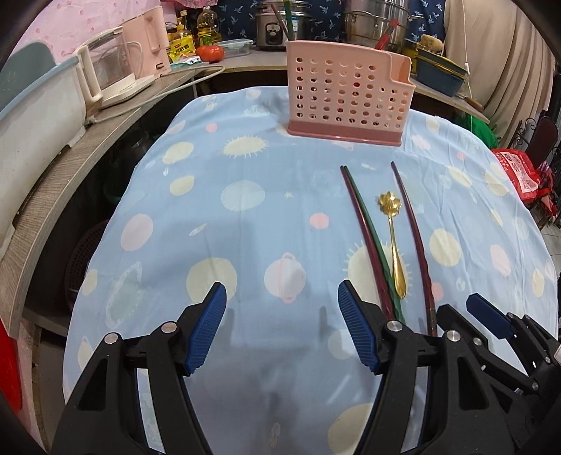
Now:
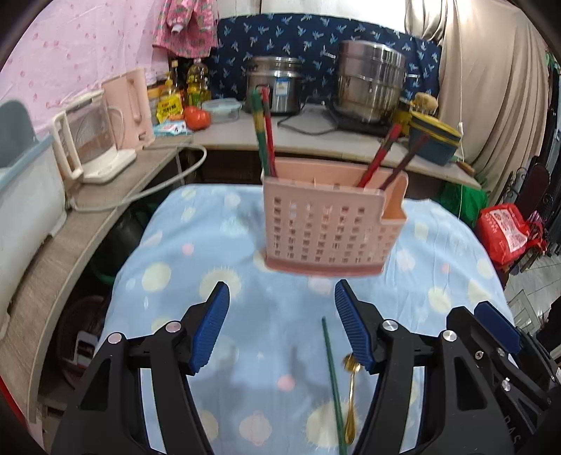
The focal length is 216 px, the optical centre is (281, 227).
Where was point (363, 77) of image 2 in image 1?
[368, 13]
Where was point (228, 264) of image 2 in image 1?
[252, 133]
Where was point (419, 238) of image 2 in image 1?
[432, 130]
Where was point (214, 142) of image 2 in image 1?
[229, 67]
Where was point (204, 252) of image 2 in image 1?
[228, 128]
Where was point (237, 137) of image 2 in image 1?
[251, 63]
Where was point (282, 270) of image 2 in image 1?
[305, 134]
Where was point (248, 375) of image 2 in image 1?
[276, 213]
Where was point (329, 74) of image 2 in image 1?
[336, 18]
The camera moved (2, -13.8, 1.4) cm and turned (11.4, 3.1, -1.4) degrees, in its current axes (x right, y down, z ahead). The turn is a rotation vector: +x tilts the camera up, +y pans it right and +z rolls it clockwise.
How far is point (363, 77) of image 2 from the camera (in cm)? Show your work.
Match in image 1: (368, 13)
Lens distortion: too large to triangulate
Depth ≈ 57.4 cm
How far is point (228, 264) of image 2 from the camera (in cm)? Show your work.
Match in image 1: (252, 133)
Lens distortion: too large to triangulate
Depth ≈ 31.6 cm
